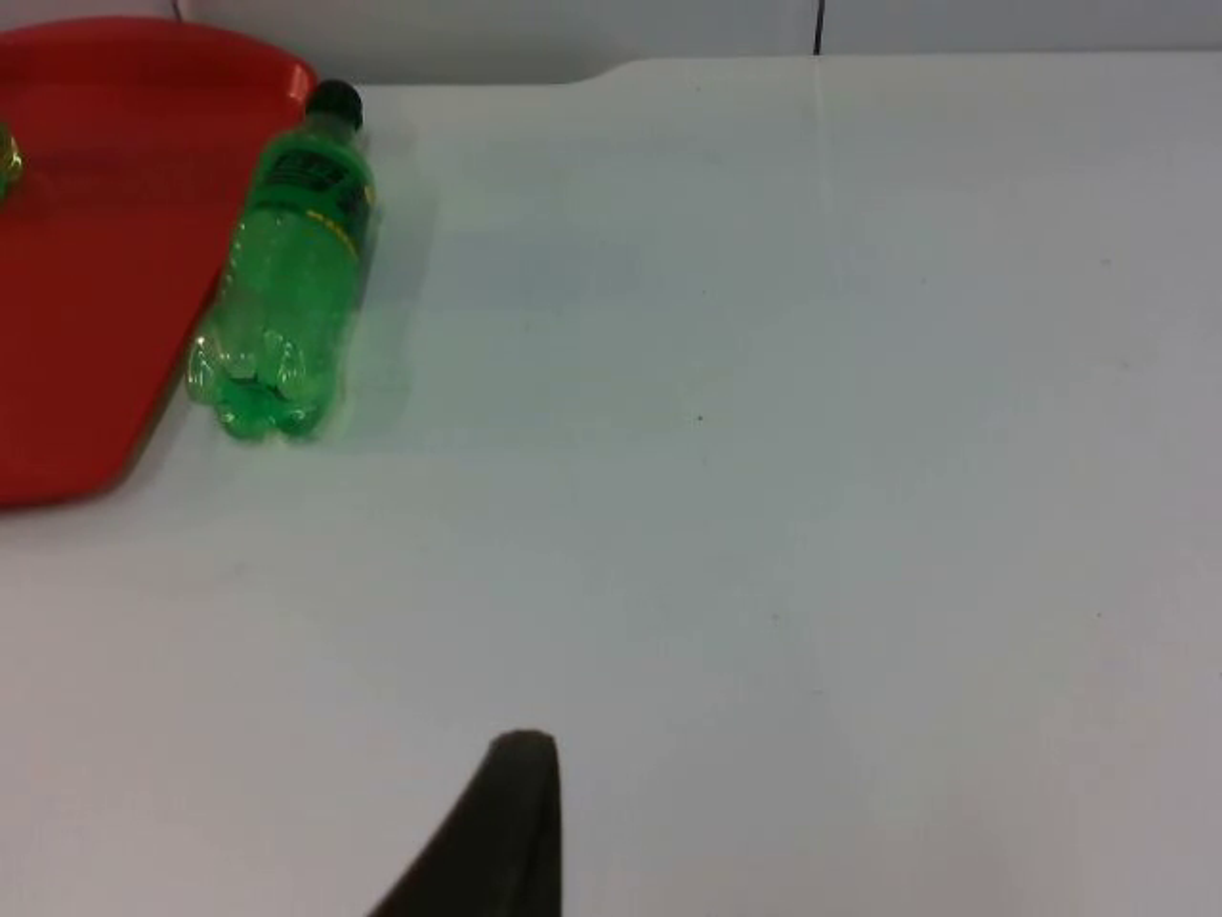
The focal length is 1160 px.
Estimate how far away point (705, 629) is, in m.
0.46
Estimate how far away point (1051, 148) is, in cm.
66.2
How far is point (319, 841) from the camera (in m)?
0.41
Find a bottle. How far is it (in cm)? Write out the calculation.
Location: (264, 362)
Endpoints: (229, 246), (359, 275)
Size in the image = sqrt((359 - 229)**2 + (275 - 246)**2) = 133 px
Real size ~ 6.1 cm
Depth = focal length * real size / size in the image = 1160 * 6.1 / 133 = 53.2 cm
